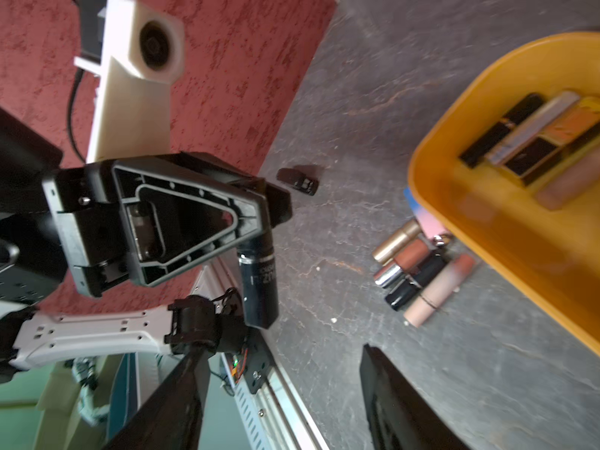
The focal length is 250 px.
For this image, determine the depth of the dark cylindrical lipstick located at column 259, row 284. In centimetres, please. 13.3 cm
Calculate the distance from the dark cylindrical lipstick located at column 259, row 284 to point column 575, row 176. In centimetres, please. 26.9 cm
What depth does the camera see point column 575, row 176 at? In centimetres, please. 22.3 cm
need distance point column 50, row 323 to point column 394, row 405
In centimetres, please. 47.5 cm
How much larger is the depth of point column 391, row 201 than that of point column 394, row 405? In centimetres, please. 28.5 cm
Which is closer: point column 3, row 128, point column 50, row 323? point column 3, row 128
Is the camera closer to point column 225, row 195 than to point column 10, row 260? yep
Report the point-to-point distance between point column 3, row 128 and point column 225, row 195. In centimetres, please. 14.6 cm
